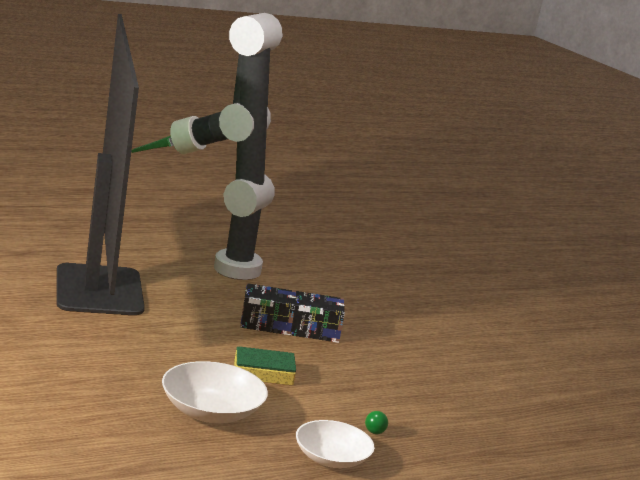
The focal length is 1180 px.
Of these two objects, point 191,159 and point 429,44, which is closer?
point 191,159

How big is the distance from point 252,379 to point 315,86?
251.5 centimetres

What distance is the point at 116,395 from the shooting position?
1988 millimetres

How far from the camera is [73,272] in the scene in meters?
2.410

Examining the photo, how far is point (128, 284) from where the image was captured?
2400 millimetres

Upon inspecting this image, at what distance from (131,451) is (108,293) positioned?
0.571 meters

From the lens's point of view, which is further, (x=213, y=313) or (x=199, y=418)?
(x=213, y=313)

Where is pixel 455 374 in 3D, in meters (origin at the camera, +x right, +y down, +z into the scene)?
(0.264, 0.262, 2.288)

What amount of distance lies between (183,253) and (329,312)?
1.551 ft

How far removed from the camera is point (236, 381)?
6.726 ft

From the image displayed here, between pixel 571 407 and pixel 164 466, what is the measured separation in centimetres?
83.8

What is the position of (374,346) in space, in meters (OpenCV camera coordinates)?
(0.109, 0.212, 2.346)

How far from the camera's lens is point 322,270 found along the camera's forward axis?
8.796ft

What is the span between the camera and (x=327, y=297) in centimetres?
236.6

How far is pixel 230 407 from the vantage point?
2007mm

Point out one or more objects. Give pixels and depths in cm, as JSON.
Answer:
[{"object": "ball", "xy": [376, 422], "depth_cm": 199.2}]

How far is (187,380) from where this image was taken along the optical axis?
6.668 ft

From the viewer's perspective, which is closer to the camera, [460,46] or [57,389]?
[57,389]
